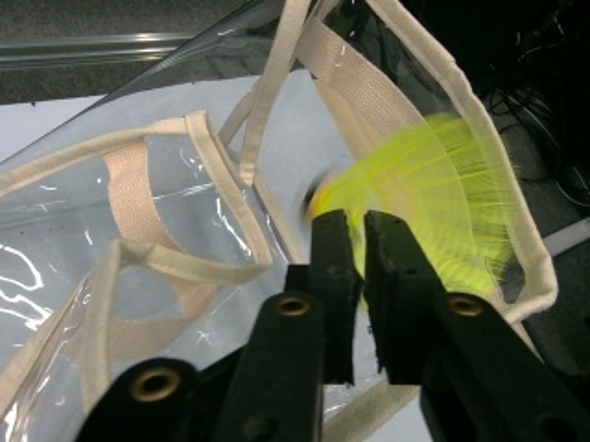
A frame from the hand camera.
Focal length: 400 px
which of point <485, 120> and point <17, 234> does the camera see from farther away
Answer: point <17, 234>
What distance separates point <559, 91> from the camera? (Unit: meters) Number only.
Answer: 1.534
Can you tell how far point <141, 162> is from the camera? (Unit: meters) Number only.
Answer: 0.216
